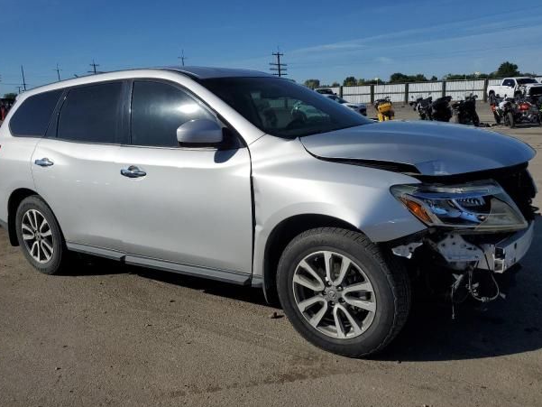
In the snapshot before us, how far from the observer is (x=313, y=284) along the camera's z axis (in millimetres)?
3355

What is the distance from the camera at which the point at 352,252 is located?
3121mm

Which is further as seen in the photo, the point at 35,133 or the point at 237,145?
the point at 35,133

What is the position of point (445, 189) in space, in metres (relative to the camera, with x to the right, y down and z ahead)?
(0.98, -0.08, 3.00)

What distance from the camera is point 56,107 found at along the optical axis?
5002 millimetres

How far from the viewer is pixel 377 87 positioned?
52339mm

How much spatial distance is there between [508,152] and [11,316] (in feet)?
12.8

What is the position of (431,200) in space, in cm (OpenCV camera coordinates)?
(89, -2, 296)

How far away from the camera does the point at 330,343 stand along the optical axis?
335 centimetres

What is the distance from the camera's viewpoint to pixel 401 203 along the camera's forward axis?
2.98 metres

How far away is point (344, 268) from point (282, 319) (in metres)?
0.95

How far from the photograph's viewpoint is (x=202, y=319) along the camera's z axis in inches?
158

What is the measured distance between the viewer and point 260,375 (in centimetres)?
318

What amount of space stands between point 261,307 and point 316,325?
868 millimetres

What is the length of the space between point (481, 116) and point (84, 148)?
84.2 feet

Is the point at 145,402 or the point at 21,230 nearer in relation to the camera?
the point at 145,402

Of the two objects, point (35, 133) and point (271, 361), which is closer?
point (271, 361)

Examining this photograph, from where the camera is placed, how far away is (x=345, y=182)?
3.13 m

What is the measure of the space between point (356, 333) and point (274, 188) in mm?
1026

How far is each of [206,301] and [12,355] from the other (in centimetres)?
145

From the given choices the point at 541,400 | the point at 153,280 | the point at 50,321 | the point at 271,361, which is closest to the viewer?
the point at 541,400

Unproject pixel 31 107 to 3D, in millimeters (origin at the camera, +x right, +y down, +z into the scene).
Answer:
(-2398, -956, 5302)

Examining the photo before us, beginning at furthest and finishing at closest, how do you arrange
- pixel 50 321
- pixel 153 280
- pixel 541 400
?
pixel 153 280
pixel 50 321
pixel 541 400
